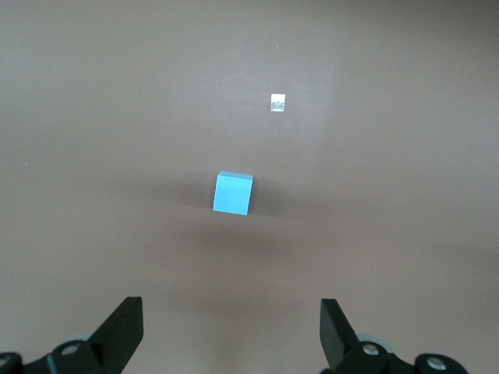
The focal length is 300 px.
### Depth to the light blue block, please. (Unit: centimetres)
51.7

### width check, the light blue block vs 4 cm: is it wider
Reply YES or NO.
YES.

